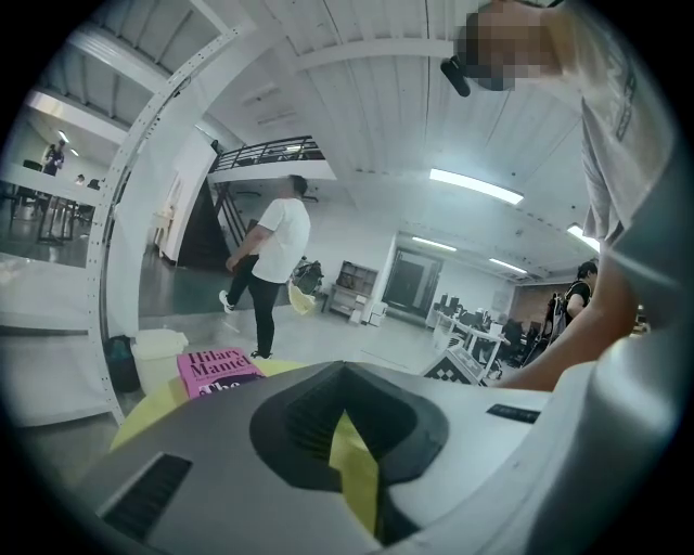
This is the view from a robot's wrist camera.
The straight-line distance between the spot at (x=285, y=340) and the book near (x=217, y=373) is 6.2 feet.
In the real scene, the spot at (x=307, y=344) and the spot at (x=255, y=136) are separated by 24.9 feet, point to point.
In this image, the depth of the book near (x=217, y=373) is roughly 0.9 feet.
